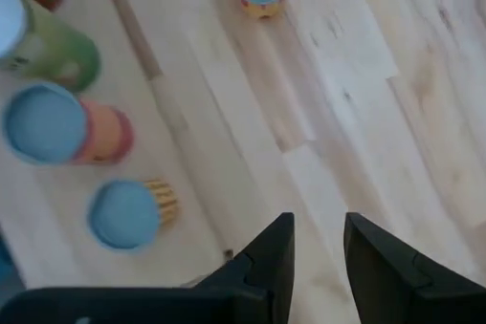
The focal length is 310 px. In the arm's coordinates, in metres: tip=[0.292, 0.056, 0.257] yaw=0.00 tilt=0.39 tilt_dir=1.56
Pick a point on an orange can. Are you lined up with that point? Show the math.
Orange can: at (62, 129)
Going straight down, the gripper lands at: (298, 195)
Gap right in the image ≈ -0.192 m
Gap up in the image ≈ 0.058 m
Image right, in the arm's axes = (cos(yaw), sin(yaw)) = (cos(0.00), sin(0.00)) = (1.000, 0.000)
Image up, in the arm's axes = (-sin(yaw), cos(yaw)) = (0.000, 1.000)
Move = gap right × image right + gap up × image up = -0.192 × (1.000, 0.000) + 0.058 × (0.000, 1.000) = (-0.192, 0.058) m
Goal = tip + move = (0.292, 0.056) + (-0.192, 0.058) = (0.100, 0.114) m
Length of the move = √((-0.192)² + 0.058²) = 0.201 m
Lined up (within 0.02 m)? 0.201 ≥ 0.02, so no
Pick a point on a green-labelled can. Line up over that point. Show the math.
Green-labelled can: at (33, 47)
Going straight down, the gripper lands at: (298, 195)
Gap right in the image ≈ -0.208 m
Gap up in the image ≈ 0.120 m
Image right, in the arm's axes = (cos(yaw), sin(yaw)) = (cos(0.00), sin(0.00)) = (1.000, 0.000)
Image up, in the arm's axes = (-sin(yaw), cos(yaw)) = (0.000, 1.000)
Move = gap right × image right + gap up × image up = -0.208 × (1.000, 0.000) + 0.120 × (0.000, 1.000) = (-0.208, 0.120) m
Goal = tip + move = (0.292, 0.056) + (-0.208, 0.120) = (0.084, 0.176) m
Length of the move = √((-0.208)² + 0.120²) = 0.240 m
Lined up before moving (within 0.02 m)? 0.240 ≥ 0.02, so no
